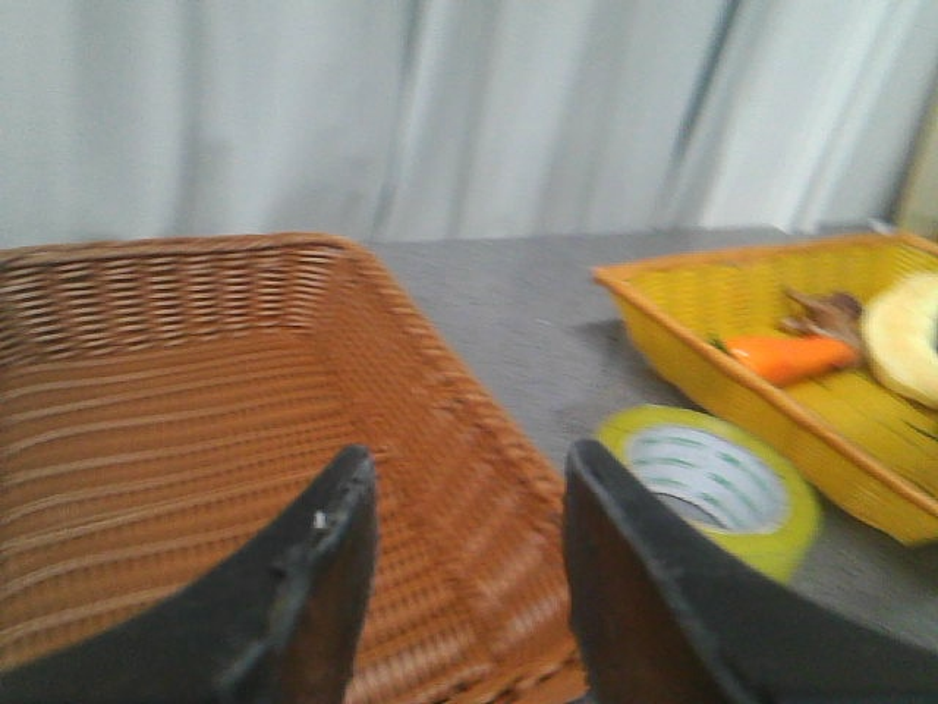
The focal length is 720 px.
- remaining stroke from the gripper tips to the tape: 24.3 cm
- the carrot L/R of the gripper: right
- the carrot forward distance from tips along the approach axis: 35.7 cm
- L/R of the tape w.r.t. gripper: right
